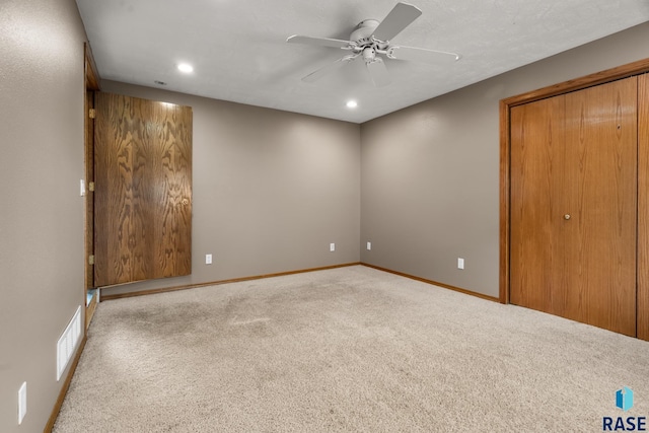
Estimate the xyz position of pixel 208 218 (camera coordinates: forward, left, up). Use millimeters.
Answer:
(3928, 1451, -25)

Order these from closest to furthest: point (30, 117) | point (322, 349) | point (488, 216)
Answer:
point (30, 117) → point (322, 349) → point (488, 216)

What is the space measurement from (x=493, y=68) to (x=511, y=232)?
1643mm

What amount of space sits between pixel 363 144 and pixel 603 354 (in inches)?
153

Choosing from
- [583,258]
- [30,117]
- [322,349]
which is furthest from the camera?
[583,258]

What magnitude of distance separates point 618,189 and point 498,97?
1.37 m

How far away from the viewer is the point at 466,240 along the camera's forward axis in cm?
359

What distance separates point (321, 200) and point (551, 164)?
9.55 ft

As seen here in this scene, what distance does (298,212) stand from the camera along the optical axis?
15.3 ft

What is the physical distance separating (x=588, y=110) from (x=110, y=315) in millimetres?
4589

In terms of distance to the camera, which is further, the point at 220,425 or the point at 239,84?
the point at 239,84

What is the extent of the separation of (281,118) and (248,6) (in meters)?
2.37

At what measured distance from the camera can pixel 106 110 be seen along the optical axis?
3.24 m

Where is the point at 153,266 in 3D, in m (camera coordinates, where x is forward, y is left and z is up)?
(3.51, 1.91, -0.56)

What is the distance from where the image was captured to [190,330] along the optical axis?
256cm

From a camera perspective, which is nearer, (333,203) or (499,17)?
(499,17)

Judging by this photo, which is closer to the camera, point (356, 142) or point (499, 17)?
point (499, 17)

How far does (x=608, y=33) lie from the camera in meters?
2.46

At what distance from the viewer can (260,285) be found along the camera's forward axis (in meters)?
3.97

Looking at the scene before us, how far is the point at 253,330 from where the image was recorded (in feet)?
8.42

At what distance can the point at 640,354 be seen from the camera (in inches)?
84.4

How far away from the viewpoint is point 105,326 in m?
2.64

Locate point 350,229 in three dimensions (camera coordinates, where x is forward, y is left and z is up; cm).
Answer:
(517, -43, -22)
